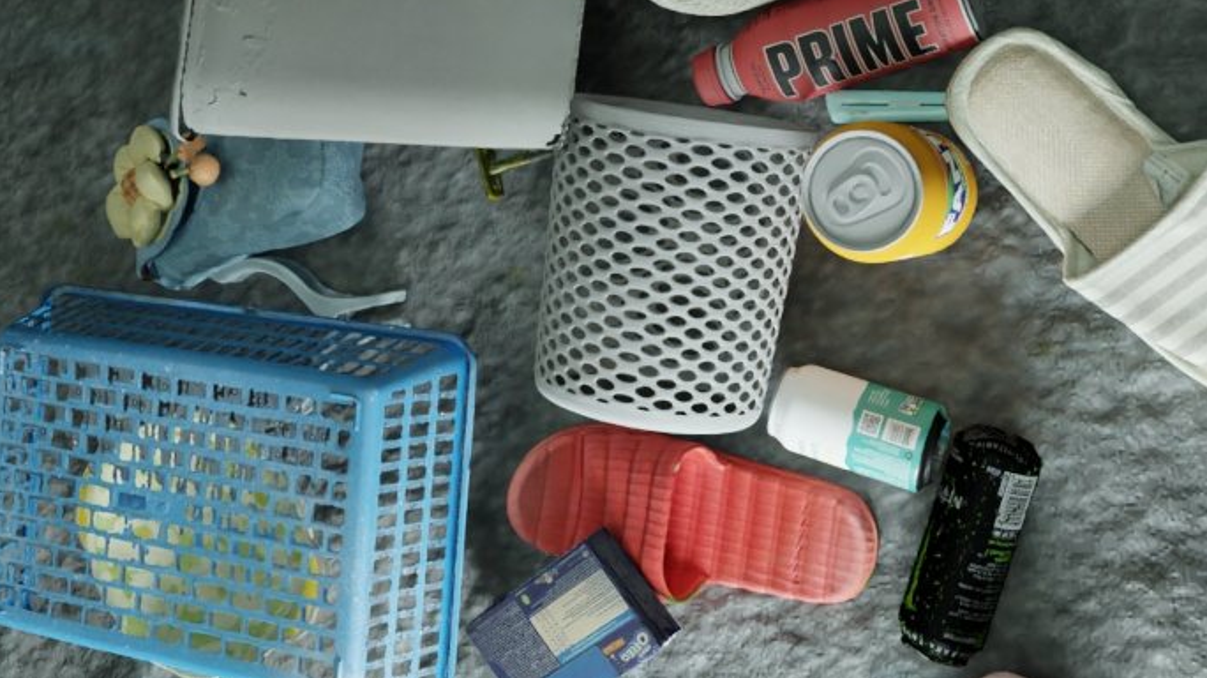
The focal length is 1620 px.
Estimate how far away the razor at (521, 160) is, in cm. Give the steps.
Edges: (475, 158), (608, 127)
True size across the line of sight ≈ 9.3 cm
Apparent size = √((608 - 475)² + (158 - 127)²) = 137 px
Distance from the camera = focal length · true size / apparent size = 1620 · 9.3 / 137 = 110.0 cm
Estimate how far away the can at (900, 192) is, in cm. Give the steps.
Edges: (801, 192), (977, 192)
True size across the line of sight ≈ 10.2 cm
Apparent size = 977 - 801 = 176 px
Distance from the camera = focal length · true size / apparent size = 1620 · 10.2 / 176 = 93.9 cm
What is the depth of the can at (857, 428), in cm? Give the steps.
Edges: (772, 398), (940, 452)
True size across the line of sight ≈ 10.7 cm
Apparent size = √((940 - 772)² + (452 - 398)²) = 176 px
Distance from the camera = focal length · true size / apparent size = 1620 · 10.7 / 176 = 98.5 cm
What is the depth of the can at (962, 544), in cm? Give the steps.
Edges: (1003, 429), (933, 661)
True size across the line of sight ≈ 14.3 cm
Apparent size = √((1003 - 933)² + (661 - 429)²) = 242 px
Distance from the camera = focal length · true size / apparent size = 1620 · 14.3 / 242 = 95.7 cm
